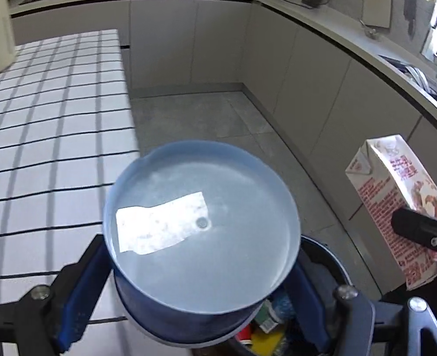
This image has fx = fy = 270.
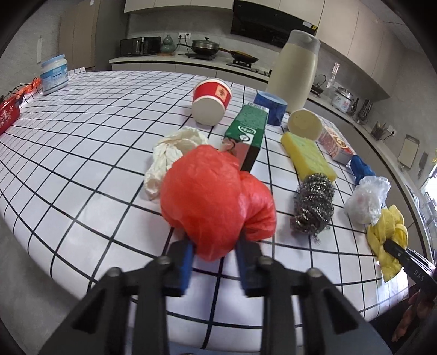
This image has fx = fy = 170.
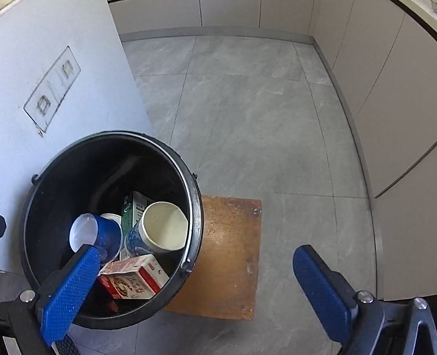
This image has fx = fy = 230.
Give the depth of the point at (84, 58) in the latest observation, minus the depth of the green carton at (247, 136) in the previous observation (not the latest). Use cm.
26.4 centimetres

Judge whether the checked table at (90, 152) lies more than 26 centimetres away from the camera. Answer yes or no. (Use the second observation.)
No

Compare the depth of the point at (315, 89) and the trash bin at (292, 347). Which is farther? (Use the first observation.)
The point at (315, 89)

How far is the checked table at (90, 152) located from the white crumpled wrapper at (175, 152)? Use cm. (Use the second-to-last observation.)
12.1 centimetres

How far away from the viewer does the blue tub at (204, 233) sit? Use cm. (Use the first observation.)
8.7 centimetres

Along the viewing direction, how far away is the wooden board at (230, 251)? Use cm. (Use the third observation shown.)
43.4 centimetres

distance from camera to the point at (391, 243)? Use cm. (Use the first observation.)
14.0 centimetres

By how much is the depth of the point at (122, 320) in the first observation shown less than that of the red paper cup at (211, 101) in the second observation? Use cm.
8.0 centimetres

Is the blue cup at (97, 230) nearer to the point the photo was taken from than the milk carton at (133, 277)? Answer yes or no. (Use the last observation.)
No

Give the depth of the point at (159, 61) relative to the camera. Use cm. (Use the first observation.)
164.3 centimetres

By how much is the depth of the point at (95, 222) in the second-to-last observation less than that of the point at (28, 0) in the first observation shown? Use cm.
94.9 centimetres

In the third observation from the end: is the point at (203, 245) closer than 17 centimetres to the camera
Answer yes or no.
Yes

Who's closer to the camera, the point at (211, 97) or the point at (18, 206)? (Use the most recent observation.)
The point at (18, 206)

